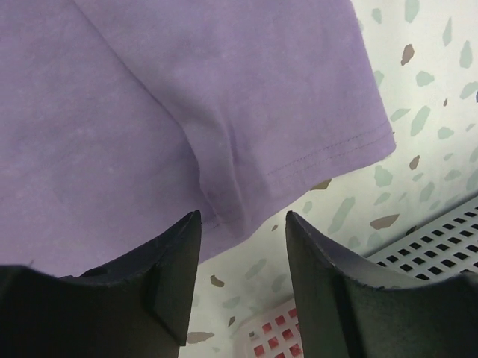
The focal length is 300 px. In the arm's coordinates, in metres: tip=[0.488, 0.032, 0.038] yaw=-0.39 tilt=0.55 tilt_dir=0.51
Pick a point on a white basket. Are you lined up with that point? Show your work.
White basket: at (441, 250)
Going straight down, the gripper lands at: (233, 206)
Gap right in the image ≈ 0.143 m
Gap up in the image ≈ -0.050 m
Image right, in the arm's axes = (cos(yaw), sin(yaw)) = (cos(-0.39), sin(-0.39)) = (0.925, -0.380)
Image up, in the arm's axes = (-sin(yaw), cos(yaw)) = (0.380, 0.925)
Move = gap right × image right + gap up × image up = 0.143 × (0.925, -0.380) + (-0.050) × (0.380, 0.925) = (0.113, -0.101) m
New position = tip + move = (0.488, 0.032) + (0.113, -0.101) = (0.601, -0.069) m
Distance to move = √(0.113² + (-0.101)²) = 0.152 m
Lined up (within 0.02 m)? 0.152 ≥ 0.02, so no
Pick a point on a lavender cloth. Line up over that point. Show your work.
Lavender cloth: at (150, 111)
Going straight down, the gripper lands at: (233, 206)
Gap right in the image ≈ -0.036 m
Gap up in the image ≈ 0.052 m
Image right, in the arm's axes = (cos(yaw), sin(yaw)) = (cos(-0.39), sin(-0.39)) = (0.925, -0.380)
Image up, in the arm's axes = (-sin(yaw), cos(yaw)) = (0.380, 0.925)
Move = gap right × image right + gap up × image up = -0.036 × (0.925, -0.380) + 0.052 × (0.380, 0.925) = (-0.014, 0.062) m
New position = tip + move = (0.488, 0.032) + (-0.014, 0.062) = (0.474, 0.094) m
Distance to move = √((-0.014)² + 0.062²) = 0.064 m
Lined up to begin with (within 0.02 m)? 0.064 ≥ 0.02, so no
